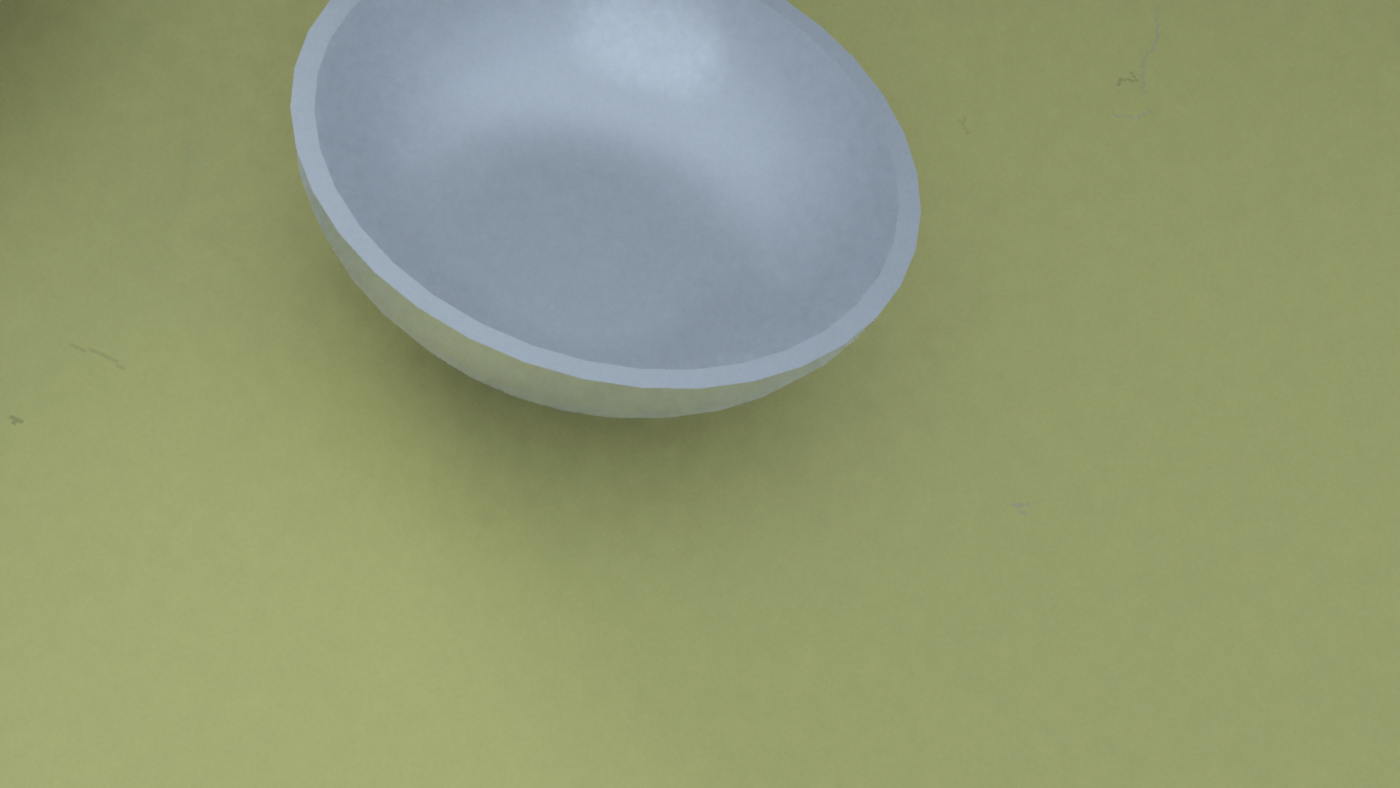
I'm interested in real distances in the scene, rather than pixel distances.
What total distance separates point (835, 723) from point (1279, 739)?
0.060 meters

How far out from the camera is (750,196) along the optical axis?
0.400m

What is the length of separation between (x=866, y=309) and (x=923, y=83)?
7.9cm

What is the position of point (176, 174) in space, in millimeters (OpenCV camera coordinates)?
(-70, -29, 385)

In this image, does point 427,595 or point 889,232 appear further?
point 889,232

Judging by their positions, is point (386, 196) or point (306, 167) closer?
point (306, 167)

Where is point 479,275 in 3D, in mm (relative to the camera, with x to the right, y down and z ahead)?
(-29, -16, 381)

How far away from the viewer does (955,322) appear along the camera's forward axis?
0.404 metres

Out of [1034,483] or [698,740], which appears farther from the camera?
[1034,483]

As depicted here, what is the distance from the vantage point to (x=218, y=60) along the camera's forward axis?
0.401 metres

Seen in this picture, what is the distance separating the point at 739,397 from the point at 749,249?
4.4 cm

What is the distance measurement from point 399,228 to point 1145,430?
0.106m

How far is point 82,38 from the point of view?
397mm

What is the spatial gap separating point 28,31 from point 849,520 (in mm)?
131

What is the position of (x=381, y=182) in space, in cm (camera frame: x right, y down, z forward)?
(-4.2, -2.8, 38.4)

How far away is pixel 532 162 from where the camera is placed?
397 mm

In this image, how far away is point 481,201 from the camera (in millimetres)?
390

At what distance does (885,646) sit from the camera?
1.191 ft

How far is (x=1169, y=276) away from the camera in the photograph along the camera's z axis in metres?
0.421

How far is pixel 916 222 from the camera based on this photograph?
378mm
